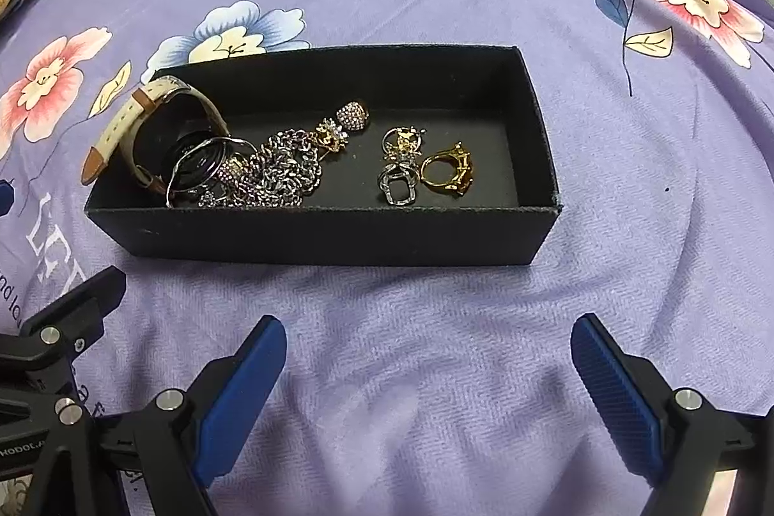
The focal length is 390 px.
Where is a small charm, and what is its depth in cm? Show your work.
Position in the image: (457, 154)
Endpoints: (426, 186), (472, 162)
Apparent size = sqrt((472 - 426)^2 + (186 - 162)^2) = 52 px
True size: about 2.4 cm
Distance = focal length * true size / apparent size = 390 * 2.4 / 52 = 18.0 cm
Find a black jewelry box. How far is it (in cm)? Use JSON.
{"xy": [472, 96], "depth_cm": 19.8}
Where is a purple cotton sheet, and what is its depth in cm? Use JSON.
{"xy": [429, 466], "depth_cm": 11.6}
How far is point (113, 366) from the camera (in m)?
0.129
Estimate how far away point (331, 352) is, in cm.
14.0
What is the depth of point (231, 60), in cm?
17.1
